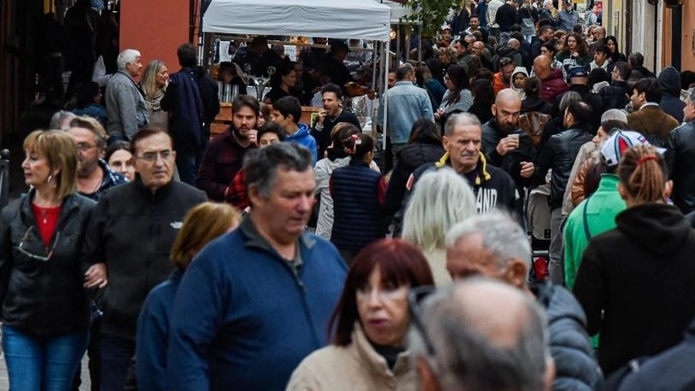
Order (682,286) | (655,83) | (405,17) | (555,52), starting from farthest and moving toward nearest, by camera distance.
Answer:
(555,52)
(405,17)
(655,83)
(682,286)

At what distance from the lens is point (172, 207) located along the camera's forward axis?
25.7 ft

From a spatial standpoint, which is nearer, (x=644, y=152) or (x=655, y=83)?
(x=644, y=152)

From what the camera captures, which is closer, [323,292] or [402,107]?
[323,292]

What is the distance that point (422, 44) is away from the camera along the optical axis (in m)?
32.1

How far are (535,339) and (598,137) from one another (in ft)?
29.9

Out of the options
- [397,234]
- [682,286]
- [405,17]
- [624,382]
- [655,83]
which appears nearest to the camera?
[624,382]

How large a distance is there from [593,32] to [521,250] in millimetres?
32371

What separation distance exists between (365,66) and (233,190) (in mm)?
15212

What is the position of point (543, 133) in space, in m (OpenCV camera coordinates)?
(1.53, -0.48, 14.19)

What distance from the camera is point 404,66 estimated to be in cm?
1920

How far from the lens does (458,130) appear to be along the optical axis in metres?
9.95

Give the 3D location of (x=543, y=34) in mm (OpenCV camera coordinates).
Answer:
(3809, -3128, 35318)

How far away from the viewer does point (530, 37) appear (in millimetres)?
44022

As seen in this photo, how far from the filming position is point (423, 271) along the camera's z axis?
4907 mm

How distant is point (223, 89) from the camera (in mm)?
19860

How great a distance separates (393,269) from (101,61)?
16659 mm

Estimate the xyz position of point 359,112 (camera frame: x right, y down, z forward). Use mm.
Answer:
(128, -923, 20134)

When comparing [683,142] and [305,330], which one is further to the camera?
[683,142]

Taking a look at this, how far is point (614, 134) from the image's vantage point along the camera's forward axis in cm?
1093

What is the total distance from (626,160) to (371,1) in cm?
1213

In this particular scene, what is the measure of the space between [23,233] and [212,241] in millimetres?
2168

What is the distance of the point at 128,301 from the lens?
25.2 feet
